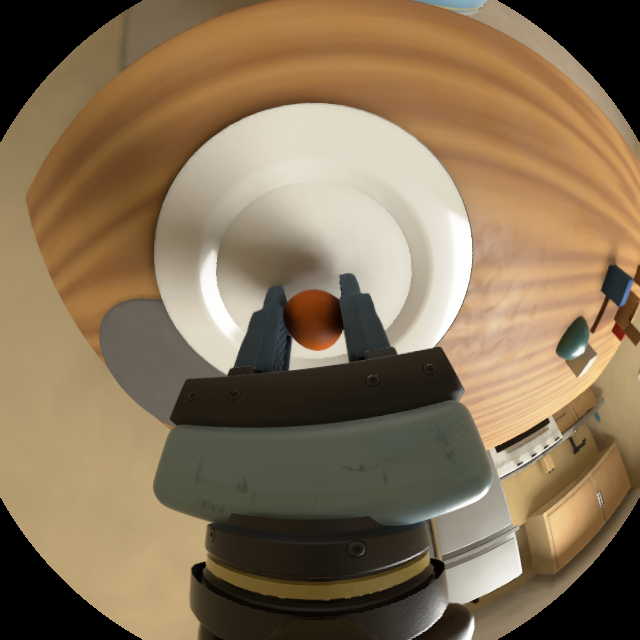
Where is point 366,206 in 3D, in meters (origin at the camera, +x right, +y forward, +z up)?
(0.031, 0.133, 0.077)

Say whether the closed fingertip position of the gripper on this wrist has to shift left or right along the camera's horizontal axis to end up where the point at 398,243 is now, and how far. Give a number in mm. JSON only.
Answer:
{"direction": "right", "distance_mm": 62}

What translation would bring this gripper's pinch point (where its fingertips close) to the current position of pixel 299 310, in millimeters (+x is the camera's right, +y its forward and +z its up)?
(-7, -28, -11)

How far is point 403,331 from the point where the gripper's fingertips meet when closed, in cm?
9.1

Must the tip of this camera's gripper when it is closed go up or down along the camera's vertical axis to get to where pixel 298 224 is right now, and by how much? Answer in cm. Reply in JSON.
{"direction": "up", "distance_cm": 4.9}

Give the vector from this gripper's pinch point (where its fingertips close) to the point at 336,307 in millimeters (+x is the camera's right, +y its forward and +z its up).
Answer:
(14, -22, -9)

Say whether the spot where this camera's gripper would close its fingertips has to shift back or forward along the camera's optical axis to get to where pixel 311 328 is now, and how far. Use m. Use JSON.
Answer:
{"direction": "back", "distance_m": 0.031}

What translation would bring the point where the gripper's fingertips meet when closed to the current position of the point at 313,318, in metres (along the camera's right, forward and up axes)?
(0.000, -0.030, -0.015)

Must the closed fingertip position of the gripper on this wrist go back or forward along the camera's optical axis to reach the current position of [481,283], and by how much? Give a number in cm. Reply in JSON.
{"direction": "forward", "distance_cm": 2.1}

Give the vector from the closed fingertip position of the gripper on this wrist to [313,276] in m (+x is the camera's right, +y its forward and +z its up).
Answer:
(-0.001, 0.012, 0.017)

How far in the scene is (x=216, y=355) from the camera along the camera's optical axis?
0.20 m

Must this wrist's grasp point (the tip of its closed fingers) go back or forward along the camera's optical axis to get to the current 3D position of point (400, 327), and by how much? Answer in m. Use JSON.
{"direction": "forward", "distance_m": 0.036}

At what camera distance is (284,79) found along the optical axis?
80 millimetres

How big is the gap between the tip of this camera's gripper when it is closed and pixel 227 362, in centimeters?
11.6

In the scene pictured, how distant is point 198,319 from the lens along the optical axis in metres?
0.17

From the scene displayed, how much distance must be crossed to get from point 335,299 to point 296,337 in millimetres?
33

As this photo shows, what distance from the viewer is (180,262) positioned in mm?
140

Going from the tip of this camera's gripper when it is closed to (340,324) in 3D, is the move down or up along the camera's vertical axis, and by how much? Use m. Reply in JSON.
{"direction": "down", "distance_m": 0.019}

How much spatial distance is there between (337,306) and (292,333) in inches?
1.23

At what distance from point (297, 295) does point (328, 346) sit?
0.04 m
